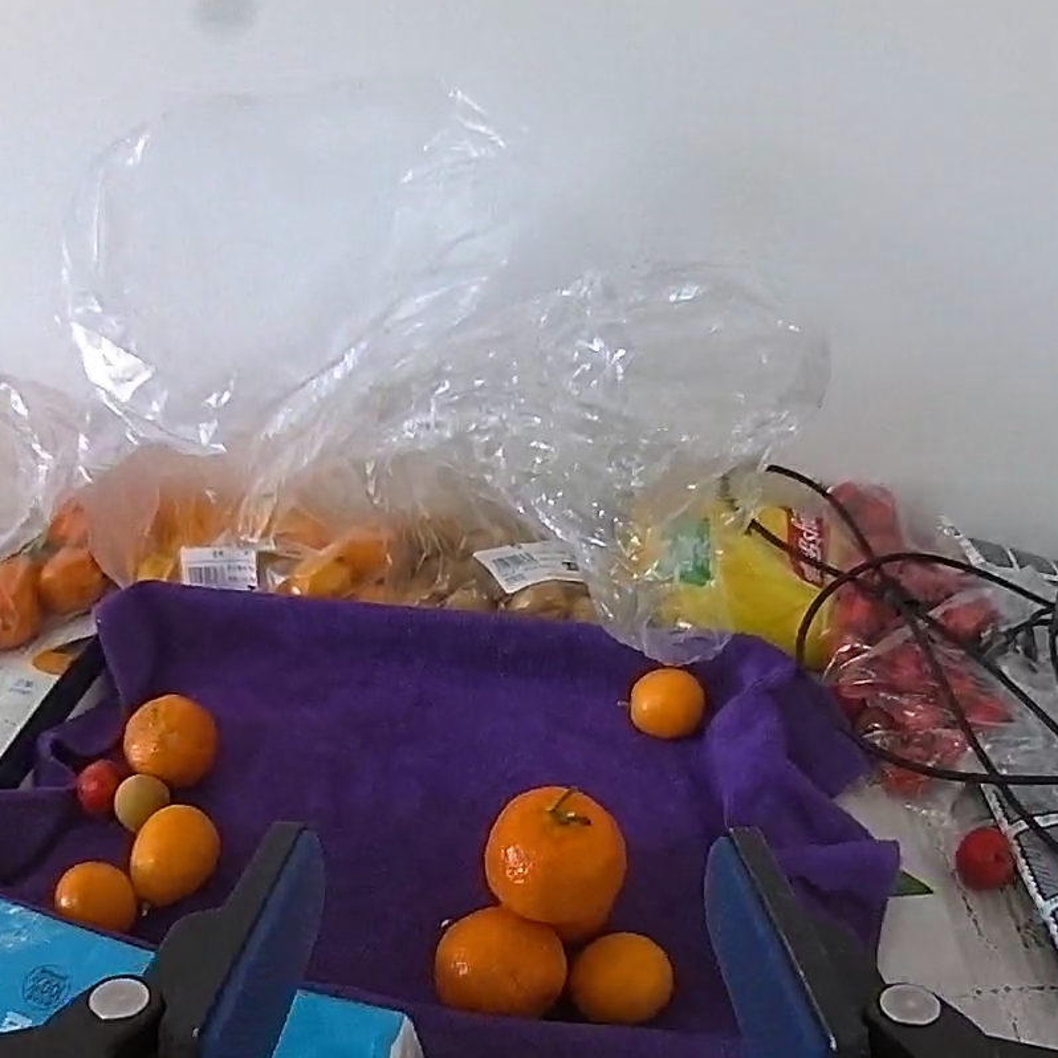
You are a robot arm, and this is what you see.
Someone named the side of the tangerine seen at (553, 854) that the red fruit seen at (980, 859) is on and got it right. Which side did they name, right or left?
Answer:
right
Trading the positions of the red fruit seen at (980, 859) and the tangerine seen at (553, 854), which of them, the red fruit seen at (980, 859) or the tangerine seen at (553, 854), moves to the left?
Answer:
the red fruit
